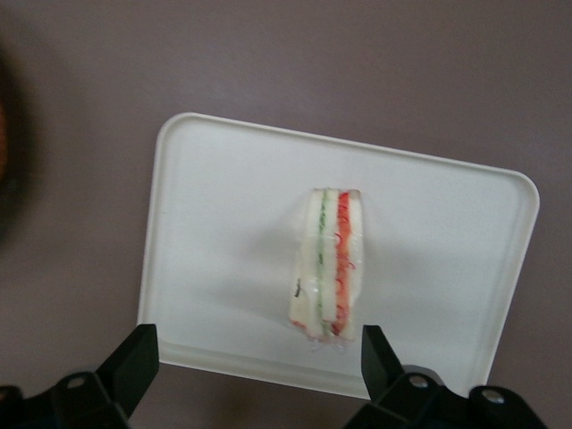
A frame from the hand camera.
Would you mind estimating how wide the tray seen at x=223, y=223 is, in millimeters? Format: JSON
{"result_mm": 268}
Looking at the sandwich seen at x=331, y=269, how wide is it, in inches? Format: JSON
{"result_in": 2.3}
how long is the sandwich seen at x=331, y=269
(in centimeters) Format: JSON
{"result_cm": 13.9}
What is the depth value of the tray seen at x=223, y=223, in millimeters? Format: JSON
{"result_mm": 356}
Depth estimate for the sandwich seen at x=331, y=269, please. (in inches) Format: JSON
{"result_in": 11.7}
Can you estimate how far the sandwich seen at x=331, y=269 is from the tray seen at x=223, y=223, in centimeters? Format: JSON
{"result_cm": 12.5}
